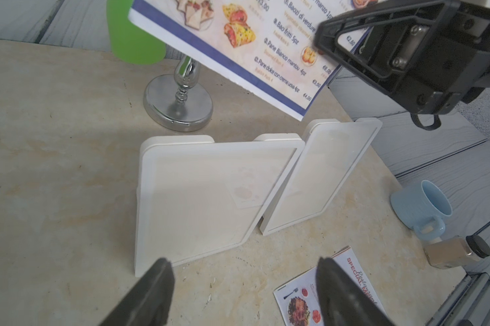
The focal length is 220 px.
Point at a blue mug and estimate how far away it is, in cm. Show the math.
Position in the image: (421, 206)
Opposite edges: (406, 225), (440, 190)
Span in the image = √((440 - 406)² + (225 - 190)²) = 49 px
True span ≈ 12.3 cm
Depth = focal length · true span / span in the image = 220 · 12.3 / 49 = 55.2 cm
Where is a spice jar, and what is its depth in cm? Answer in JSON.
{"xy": [459, 250], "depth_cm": 47.2}
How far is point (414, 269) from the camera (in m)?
0.487
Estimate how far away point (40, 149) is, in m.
0.331
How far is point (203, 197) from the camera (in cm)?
23.3
